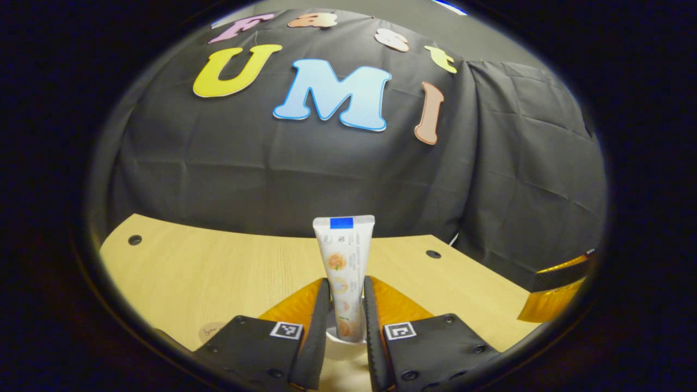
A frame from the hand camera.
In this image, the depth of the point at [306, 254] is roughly 0.404 m.
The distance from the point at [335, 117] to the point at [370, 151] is 0.174 m.
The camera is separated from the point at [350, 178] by 0.562 m.
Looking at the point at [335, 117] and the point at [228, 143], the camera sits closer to the point at [228, 143].
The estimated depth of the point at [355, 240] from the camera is 0.099 m.
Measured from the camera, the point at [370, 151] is 0.564 m away.
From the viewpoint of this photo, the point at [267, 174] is 0.471 m away.
